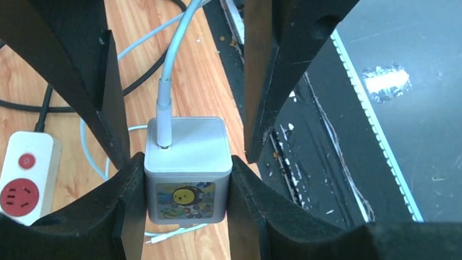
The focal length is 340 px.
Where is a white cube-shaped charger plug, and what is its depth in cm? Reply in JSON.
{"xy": [186, 168], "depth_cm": 11.9}
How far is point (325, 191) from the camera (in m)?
0.38
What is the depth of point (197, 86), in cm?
40.7
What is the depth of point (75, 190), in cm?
36.1
